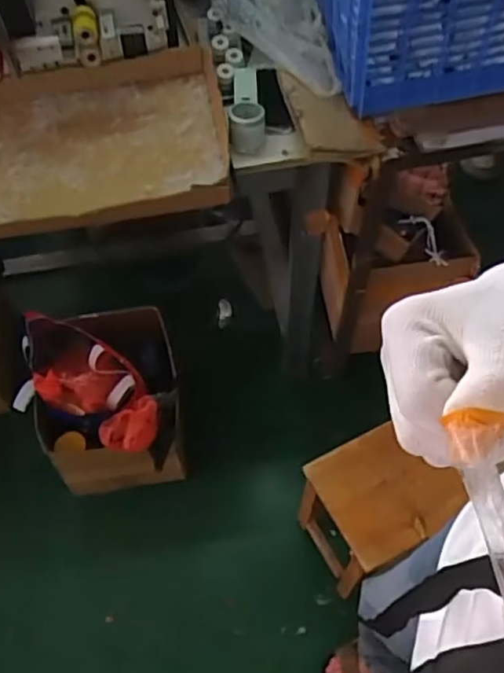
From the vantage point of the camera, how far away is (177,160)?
97.1cm

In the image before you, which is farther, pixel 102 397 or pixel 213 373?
pixel 213 373

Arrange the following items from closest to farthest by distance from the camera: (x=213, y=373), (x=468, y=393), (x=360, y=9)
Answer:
(x=468, y=393) → (x=360, y=9) → (x=213, y=373)

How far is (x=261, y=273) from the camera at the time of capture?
1604 millimetres

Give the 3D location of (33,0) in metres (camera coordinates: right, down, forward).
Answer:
(-0.309, -0.468, 0.897)

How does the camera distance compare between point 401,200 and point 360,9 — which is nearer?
point 360,9

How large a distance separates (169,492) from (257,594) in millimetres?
286

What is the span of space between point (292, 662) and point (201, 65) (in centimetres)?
109.6

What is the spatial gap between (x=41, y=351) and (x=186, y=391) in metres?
0.342

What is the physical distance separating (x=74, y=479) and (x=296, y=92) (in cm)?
84.1

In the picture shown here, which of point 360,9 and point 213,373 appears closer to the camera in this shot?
point 360,9

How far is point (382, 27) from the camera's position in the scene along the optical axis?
2.928ft

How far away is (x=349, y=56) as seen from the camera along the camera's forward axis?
0.964 metres

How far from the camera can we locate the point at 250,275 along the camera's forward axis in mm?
1601

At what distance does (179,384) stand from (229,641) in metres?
0.560

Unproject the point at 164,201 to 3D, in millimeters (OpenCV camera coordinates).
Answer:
(-127, -190, 902)

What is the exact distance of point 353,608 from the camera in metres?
1.222

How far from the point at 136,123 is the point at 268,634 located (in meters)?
0.990

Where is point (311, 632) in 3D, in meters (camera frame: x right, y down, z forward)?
(0.117, 0.595, 1.219)

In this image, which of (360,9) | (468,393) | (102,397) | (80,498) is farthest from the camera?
(80,498)

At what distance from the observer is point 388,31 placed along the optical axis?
2.946 ft

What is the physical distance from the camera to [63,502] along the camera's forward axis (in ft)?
4.153

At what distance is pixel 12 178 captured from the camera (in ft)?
3.082
